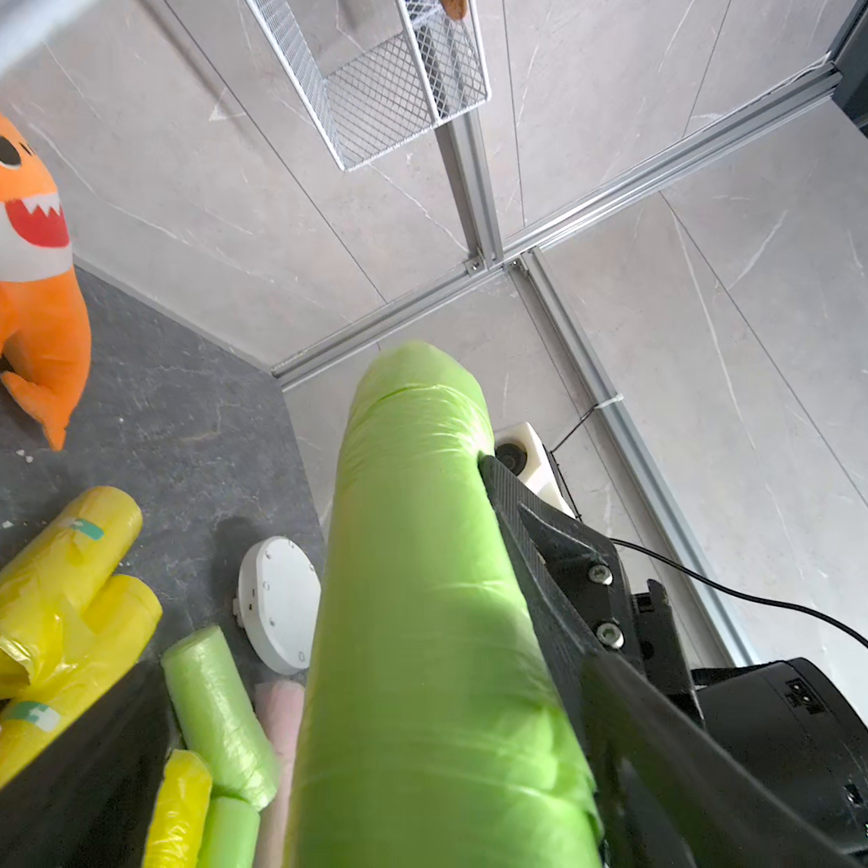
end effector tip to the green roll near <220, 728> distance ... 14.0 in
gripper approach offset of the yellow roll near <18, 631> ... 4.8 in
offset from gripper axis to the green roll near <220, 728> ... left: 4.8 in / down: 11.3 in
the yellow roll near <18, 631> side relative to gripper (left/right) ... left
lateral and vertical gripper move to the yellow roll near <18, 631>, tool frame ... left: 7.5 in / down: 5.0 in
